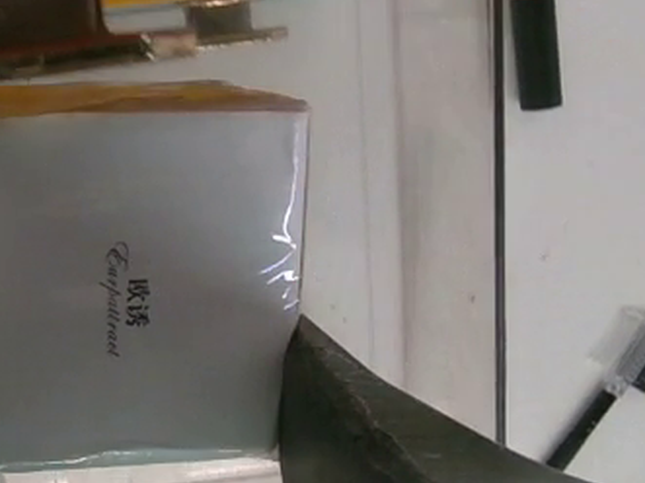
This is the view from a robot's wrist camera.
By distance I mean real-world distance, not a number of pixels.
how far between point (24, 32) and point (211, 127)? 3.4cm
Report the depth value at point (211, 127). 11.6cm
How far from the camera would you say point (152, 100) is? 12.0cm
